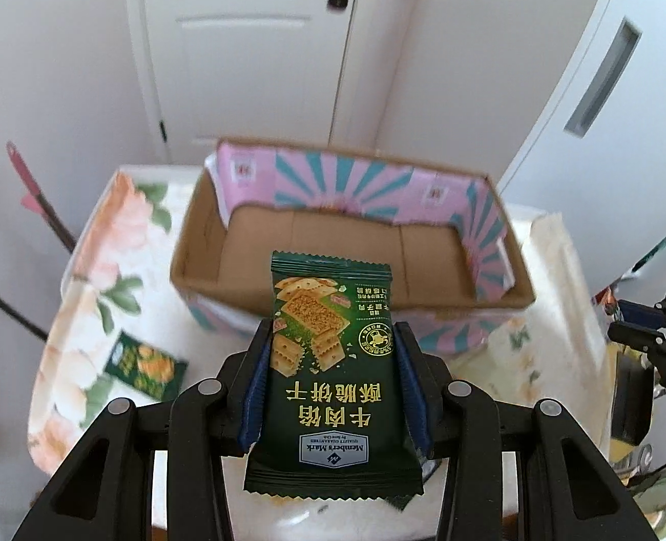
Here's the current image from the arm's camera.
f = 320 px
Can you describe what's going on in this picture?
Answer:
A black gripper is holding a dark green snack packet in front of an open, empty cardboard box on a surface covered with a floral cloth.
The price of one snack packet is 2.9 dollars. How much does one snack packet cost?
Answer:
One snack packet costs 2.9 dollars.
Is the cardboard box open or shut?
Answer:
The cardboard box is open at the top.
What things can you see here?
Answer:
I can see dark green snack packets, an open cardboard box, a floral cloth, black gripper fingers and a white door.
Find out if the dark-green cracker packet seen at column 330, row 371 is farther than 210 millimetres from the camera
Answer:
no
